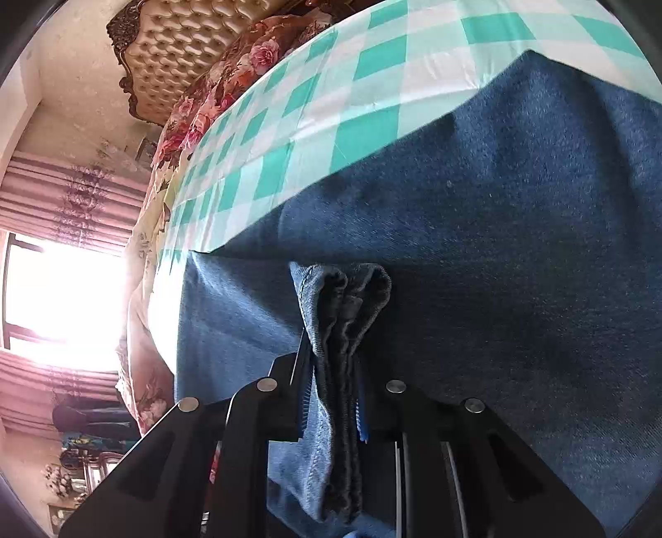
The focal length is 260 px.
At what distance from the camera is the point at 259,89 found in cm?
37.4

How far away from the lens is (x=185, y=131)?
1.13 meters

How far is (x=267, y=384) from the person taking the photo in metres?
0.08

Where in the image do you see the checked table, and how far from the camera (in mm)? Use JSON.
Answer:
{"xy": [331, 104], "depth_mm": 199}

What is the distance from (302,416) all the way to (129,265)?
3.778ft

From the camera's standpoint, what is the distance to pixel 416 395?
0.231 feet

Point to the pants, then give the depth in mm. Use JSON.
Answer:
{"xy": [497, 248], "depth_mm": 82}

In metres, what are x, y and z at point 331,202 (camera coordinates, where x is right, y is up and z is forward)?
(-0.001, 0.042, 0.145)

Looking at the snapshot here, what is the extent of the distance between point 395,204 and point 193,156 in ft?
2.38

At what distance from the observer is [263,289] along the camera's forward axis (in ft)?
0.53

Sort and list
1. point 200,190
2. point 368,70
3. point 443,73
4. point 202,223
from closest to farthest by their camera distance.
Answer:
point 443,73 < point 368,70 < point 202,223 < point 200,190

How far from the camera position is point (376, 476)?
0.09m

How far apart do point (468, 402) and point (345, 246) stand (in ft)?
0.32

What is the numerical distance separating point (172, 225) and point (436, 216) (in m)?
0.66

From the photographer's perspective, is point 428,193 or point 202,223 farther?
point 202,223

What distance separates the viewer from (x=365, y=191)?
5.14 inches

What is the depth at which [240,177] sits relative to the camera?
299 mm

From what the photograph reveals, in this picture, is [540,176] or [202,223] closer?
[540,176]

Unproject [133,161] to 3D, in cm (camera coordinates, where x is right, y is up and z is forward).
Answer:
(-222.1, 125.3, 197.2)
